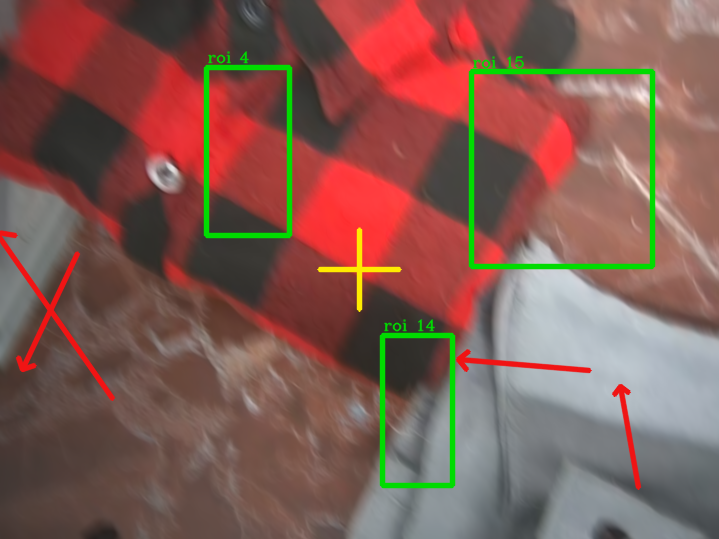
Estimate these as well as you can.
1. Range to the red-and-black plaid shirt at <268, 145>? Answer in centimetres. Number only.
21
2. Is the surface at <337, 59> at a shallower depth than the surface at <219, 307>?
Yes.
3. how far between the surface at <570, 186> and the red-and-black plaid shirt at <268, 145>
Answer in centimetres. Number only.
17
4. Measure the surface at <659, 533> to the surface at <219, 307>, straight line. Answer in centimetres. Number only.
22
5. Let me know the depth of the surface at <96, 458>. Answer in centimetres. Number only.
24
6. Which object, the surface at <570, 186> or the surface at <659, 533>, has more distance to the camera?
surface at <570, 186>
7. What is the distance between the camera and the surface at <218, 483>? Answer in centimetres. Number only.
23
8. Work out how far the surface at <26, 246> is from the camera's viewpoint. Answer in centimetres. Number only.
33
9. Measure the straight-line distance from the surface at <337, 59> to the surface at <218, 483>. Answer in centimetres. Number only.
20
